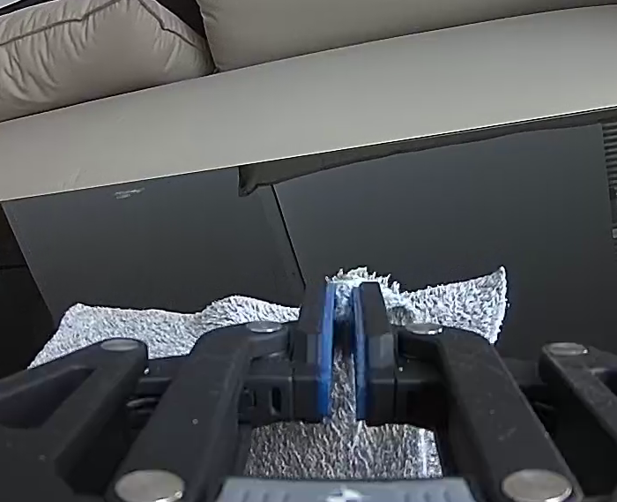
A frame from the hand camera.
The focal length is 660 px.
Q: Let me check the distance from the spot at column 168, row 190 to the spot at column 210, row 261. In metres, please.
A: 0.182 metres
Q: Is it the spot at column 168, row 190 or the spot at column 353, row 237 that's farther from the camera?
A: the spot at column 168, row 190
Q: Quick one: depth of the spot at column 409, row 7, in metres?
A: 1.155 metres
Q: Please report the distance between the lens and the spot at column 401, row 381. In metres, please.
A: 0.095 metres
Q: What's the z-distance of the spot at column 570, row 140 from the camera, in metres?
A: 0.450 metres
